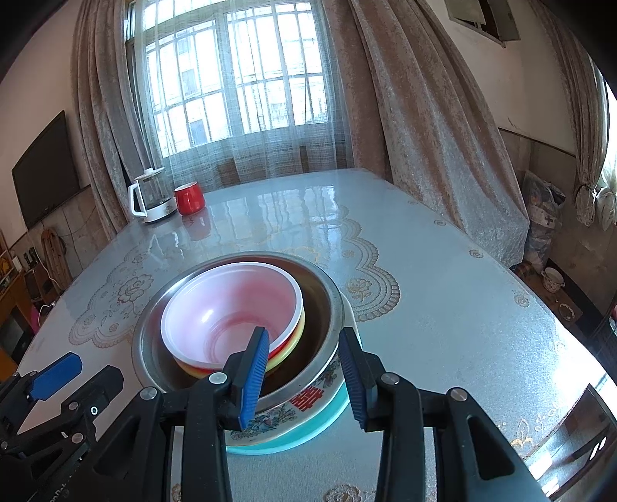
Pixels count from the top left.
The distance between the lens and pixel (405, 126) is 0.749 m.
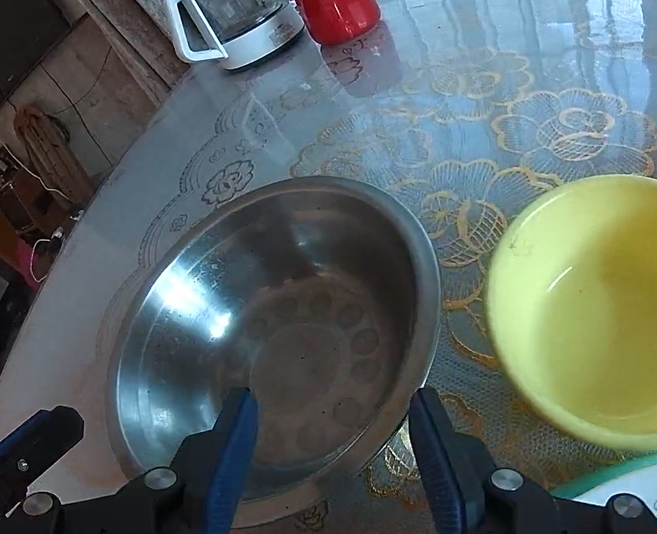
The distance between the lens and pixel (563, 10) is 0.325 m.
